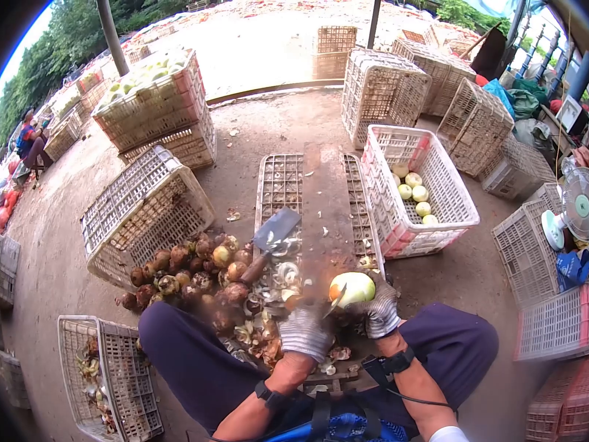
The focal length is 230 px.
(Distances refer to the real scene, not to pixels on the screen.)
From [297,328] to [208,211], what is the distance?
0.768 m

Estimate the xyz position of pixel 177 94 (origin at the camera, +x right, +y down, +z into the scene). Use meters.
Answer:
(-0.501, -0.537, 0.754)

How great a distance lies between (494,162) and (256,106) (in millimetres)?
1609

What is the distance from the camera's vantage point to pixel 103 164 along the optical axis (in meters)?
1.286

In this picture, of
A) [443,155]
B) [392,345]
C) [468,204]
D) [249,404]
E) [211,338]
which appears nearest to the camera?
[249,404]

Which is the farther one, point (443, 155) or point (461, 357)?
point (443, 155)

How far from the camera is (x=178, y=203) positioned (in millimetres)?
1011

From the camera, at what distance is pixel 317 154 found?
2.403ft

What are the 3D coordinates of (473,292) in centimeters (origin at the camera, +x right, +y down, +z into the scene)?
(85.7, 33.5, 79.6)

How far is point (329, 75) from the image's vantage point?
4.706 feet

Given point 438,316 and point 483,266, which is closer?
point 438,316

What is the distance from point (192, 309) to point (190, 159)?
76.1 centimetres

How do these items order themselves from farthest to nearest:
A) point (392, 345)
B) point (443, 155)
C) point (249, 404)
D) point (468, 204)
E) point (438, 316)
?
point (443, 155), point (468, 204), point (438, 316), point (392, 345), point (249, 404)

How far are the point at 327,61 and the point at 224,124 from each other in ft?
2.825

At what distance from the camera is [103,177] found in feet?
3.980

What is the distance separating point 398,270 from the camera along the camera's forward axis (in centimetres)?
86.6

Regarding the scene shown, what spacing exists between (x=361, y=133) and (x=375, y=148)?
53.0 cm

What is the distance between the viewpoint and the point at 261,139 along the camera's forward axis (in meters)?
1.218

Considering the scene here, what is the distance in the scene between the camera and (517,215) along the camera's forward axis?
0.747 m

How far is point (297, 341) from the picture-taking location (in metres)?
0.327

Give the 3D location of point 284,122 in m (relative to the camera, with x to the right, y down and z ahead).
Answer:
(-0.070, -0.603, 1.306)

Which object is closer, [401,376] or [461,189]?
[401,376]

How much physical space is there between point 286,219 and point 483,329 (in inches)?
22.67
